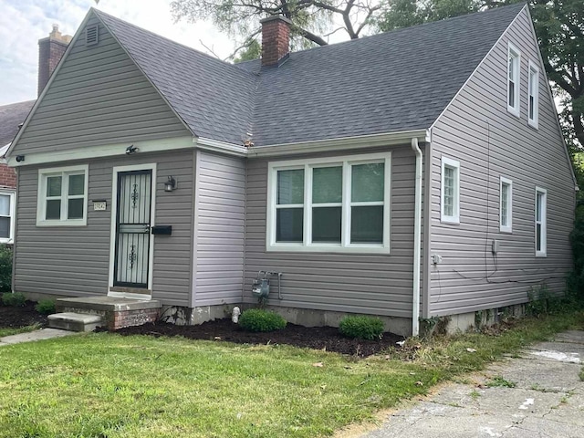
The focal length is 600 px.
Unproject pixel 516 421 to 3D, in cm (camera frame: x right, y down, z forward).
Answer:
(194, 174, 517)

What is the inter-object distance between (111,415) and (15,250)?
30.2 ft

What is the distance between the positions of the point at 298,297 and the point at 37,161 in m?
6.30

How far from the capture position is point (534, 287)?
42.9ft

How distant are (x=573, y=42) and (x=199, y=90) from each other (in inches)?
477

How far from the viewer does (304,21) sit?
86.4 feet

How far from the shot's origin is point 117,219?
434 inches

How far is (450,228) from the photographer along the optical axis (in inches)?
372

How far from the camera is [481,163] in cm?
1070

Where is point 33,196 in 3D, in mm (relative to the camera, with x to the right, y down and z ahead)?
(-5434, -470, 12594)

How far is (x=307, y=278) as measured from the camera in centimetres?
996

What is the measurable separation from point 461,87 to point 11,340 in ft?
26.0

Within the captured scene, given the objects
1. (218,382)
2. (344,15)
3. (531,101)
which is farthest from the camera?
(344,15)

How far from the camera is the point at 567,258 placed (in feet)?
49.4

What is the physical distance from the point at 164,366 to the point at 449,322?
15.8 feet

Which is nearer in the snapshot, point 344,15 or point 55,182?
point 55,182

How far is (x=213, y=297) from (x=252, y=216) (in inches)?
62.6

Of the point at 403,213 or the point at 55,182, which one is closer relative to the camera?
the point at 403,213

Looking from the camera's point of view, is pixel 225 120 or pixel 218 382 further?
pixel 225 120

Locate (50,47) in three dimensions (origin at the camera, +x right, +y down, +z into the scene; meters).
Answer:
(-7.25, -5.14, 18.00)

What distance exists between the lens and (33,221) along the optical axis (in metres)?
12.6

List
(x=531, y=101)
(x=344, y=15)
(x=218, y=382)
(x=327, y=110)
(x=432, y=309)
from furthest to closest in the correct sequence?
1. (x=344, y=15)
2. (x=531, y=101)
3. (x=327, y=110)
4. (x=432, y=309)
5. (x=218, y=382)

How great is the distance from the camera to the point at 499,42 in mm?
11492
